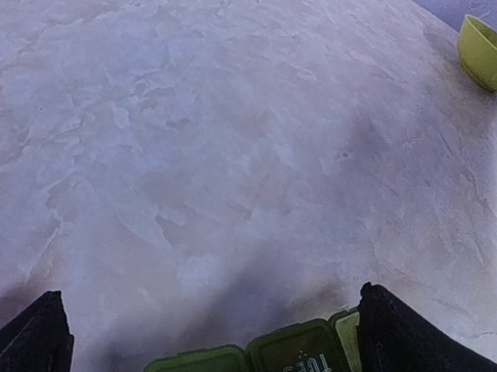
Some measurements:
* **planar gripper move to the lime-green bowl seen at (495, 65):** 0.305 m to the right; 0.022 m up
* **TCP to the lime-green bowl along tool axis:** 0.234 m
